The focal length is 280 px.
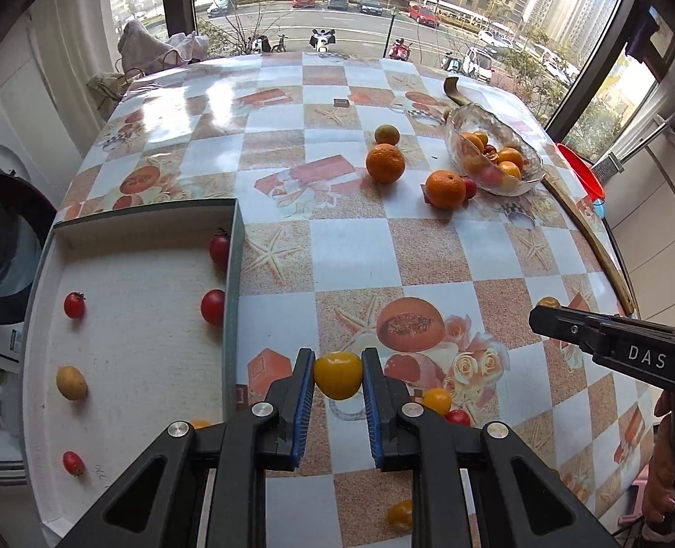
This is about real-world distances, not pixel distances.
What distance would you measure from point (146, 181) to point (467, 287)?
32.8 cm

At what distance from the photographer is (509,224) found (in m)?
0.254

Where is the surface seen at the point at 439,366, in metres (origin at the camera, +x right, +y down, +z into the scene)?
(0.073, 0.067, 0.184)

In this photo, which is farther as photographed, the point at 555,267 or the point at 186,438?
the point at 555,267

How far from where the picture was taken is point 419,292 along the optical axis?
0.681 ft

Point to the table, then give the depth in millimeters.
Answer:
(354, 256), 216 millimeters

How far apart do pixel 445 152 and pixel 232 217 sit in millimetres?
250

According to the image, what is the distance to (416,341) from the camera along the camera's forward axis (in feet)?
0.626

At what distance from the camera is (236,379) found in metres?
0.166

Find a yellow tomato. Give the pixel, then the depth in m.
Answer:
[338, 376], 0.104 m

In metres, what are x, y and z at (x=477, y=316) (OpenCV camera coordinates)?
(0.114, 0.033, 0.204)

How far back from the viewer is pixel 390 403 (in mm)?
78

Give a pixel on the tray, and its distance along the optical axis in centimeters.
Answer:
[230,292], 16.2 centimeters

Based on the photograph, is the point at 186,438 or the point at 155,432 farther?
the point at 155,432

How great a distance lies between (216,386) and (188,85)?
44.1 cm

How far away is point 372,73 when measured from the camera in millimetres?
362

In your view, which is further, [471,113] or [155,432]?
[471,113]

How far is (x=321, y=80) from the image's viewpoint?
0.342 m

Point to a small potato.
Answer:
(71, 383)

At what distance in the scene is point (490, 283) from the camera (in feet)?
0.720

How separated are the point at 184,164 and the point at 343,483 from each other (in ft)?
1.042
